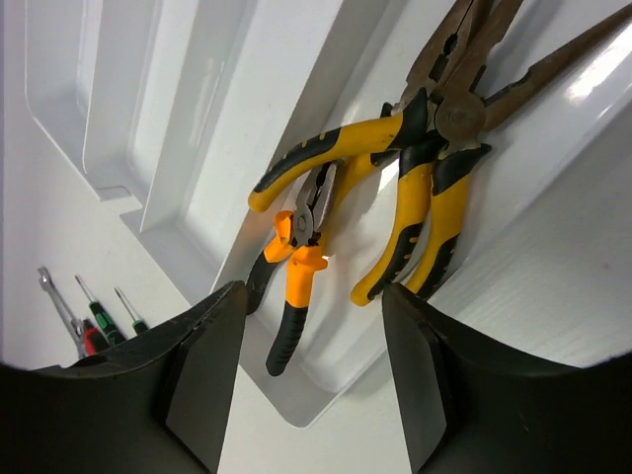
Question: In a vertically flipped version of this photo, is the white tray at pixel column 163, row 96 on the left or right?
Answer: Left

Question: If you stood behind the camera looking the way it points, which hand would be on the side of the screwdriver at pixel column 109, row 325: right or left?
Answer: Left

